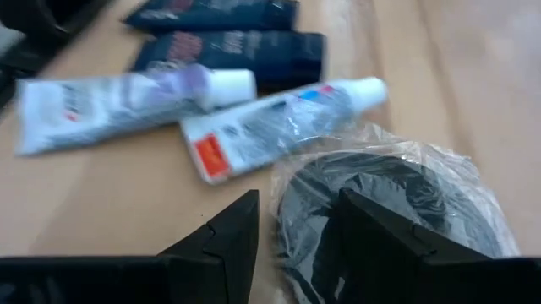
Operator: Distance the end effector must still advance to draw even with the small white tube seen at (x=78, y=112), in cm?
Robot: The approach-axis offset between the TCP and the small white tube seen at (x=78, y=112) is 1.4 cm.
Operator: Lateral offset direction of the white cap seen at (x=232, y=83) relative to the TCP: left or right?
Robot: To grasp the white cap seen at (x=232, y=83), the jaws have to slide left.
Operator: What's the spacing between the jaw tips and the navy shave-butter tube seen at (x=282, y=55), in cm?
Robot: The distance separating the navy shave-butter tube seen at (x=282, y=55) from the fingertips is 6.9 cm.
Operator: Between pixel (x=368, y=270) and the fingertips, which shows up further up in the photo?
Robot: In the photo, the fingertips appear further up.
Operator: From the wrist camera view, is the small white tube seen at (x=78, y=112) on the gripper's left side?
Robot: yes
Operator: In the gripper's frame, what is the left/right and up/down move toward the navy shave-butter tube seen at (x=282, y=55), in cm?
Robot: Aligning the claw with the navy shave-butter tube seen at (x=282, y=55) in the tool frame takes 0.5 cm to the left and 5.4 cm up.
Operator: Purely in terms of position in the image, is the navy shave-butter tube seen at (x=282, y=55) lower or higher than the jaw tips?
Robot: The navy shave-butter tube seen at (x=282, y=55) is higher in the image.
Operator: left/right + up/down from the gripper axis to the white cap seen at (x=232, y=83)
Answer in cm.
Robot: The sideways and vertical offset from the gripper's axis to the white cap seen at (x=232, y=83) is 2.8 cm to the left and 4.3 cm up.
